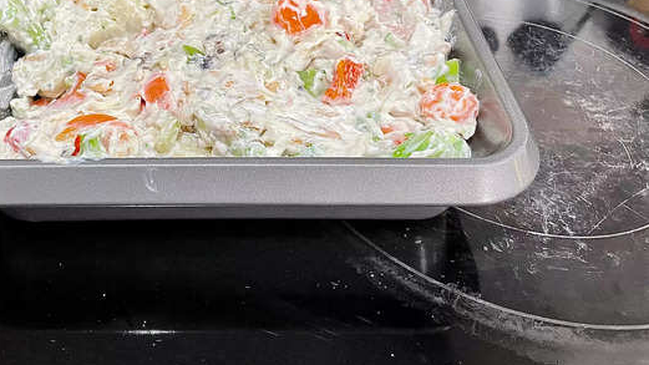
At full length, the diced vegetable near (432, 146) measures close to 0.030 m.
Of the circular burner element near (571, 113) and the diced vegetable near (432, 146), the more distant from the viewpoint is the circular burner element.
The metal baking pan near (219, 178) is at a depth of 0.300 m.
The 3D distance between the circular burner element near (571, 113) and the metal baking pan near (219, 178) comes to 0.199 m.
